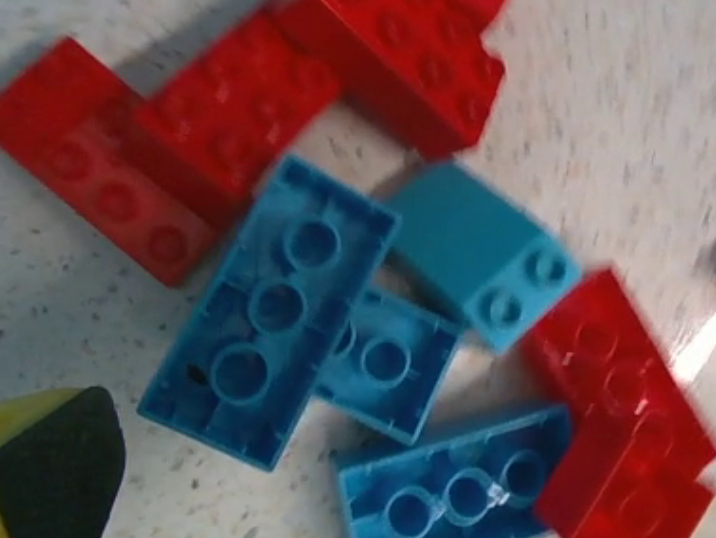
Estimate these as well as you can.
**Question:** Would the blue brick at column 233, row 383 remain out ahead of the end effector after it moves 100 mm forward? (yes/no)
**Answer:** no

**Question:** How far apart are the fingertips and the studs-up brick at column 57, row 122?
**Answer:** 0.143 m

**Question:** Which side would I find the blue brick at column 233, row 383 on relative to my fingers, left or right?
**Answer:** left

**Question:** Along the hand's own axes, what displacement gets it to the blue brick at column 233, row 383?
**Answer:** left: 0.053 m, then down: 0.044 m, then forward: 0.053 m

